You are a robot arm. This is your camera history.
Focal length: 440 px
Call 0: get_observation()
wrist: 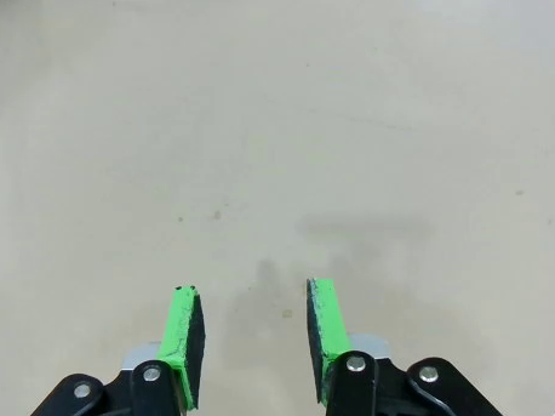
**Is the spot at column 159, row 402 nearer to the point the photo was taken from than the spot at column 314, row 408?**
Yep

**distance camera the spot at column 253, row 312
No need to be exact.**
Around 288 millimeters

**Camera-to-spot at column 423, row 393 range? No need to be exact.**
Around 91 millimeters

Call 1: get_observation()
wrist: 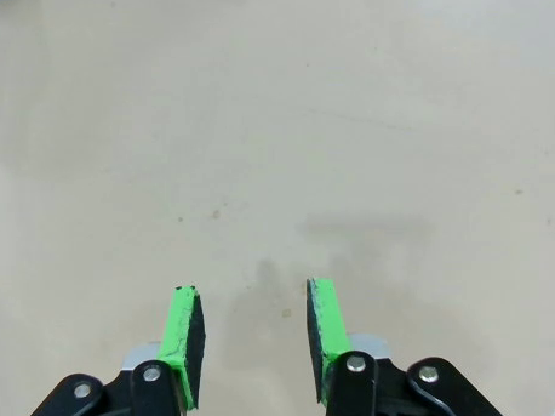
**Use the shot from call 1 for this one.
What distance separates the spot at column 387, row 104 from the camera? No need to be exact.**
Around 292 millimeters

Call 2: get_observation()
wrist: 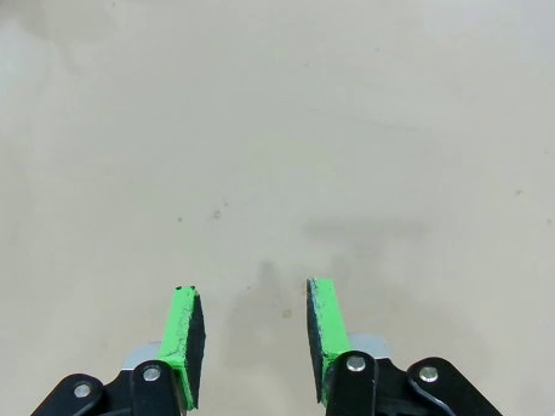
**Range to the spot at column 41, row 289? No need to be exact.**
Around 300 millimeters

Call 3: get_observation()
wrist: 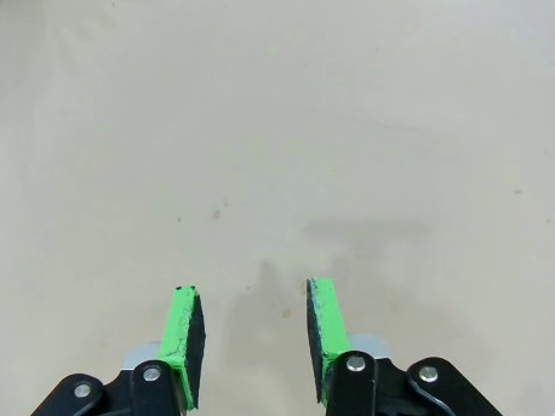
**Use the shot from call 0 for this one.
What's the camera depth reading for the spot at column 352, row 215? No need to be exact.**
Around 288 millimeters

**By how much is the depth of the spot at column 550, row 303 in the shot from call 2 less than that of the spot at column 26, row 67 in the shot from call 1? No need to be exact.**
43 millimeters

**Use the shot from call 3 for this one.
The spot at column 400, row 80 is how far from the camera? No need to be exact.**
Around 293 millimeters

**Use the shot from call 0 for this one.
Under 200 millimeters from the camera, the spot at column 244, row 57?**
Nope

